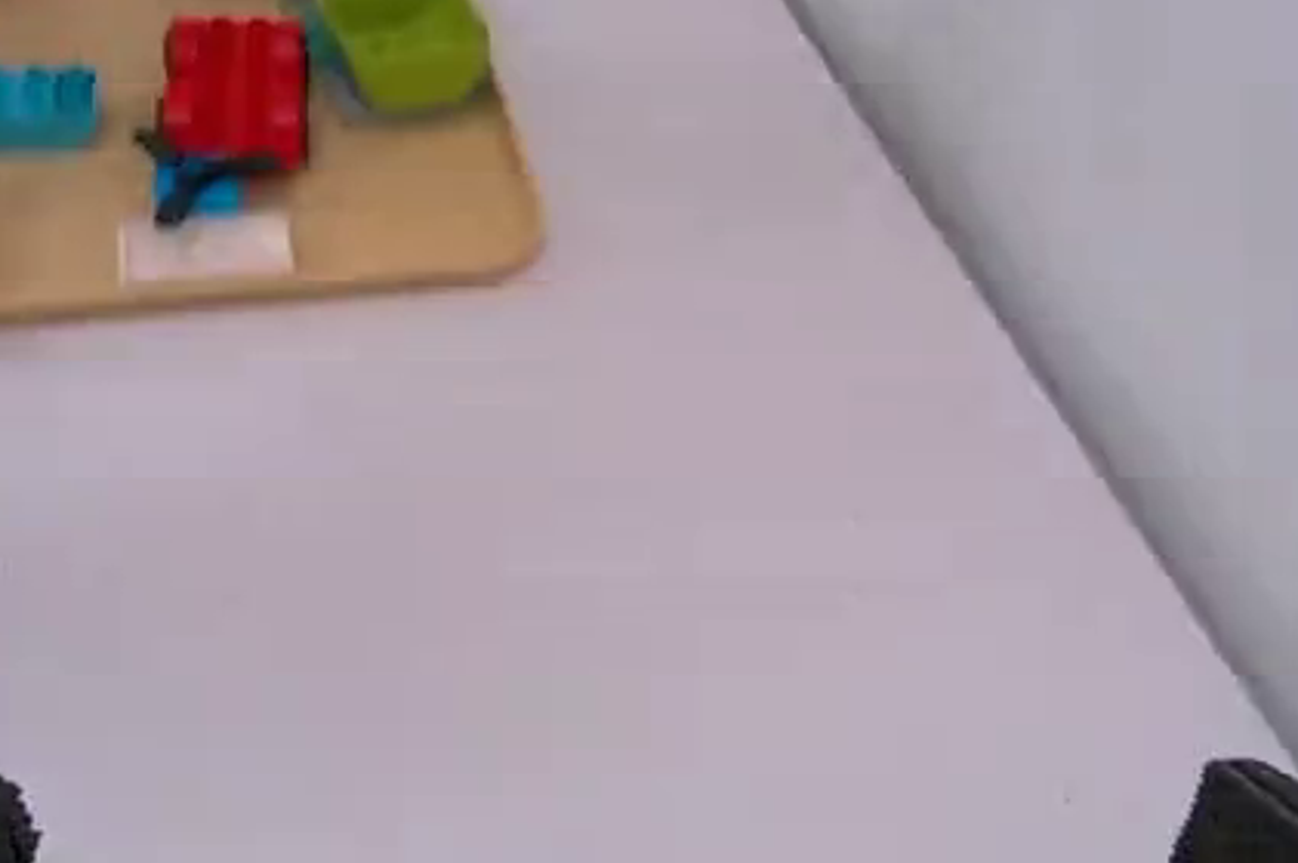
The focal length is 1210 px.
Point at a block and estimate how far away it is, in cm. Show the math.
Position in the image: (1, 109)
Edges: (16, 69), (16, 149)
Apparent span = 149 - 69 = 80 px
Physical span ≈ 3.4 cm
Depth = focal length · physical span / apparent span = 1210 · 3.4 / 80 = 51.4 cm
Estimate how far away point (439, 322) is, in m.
0.48
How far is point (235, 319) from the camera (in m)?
0.47
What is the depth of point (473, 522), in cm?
42.1
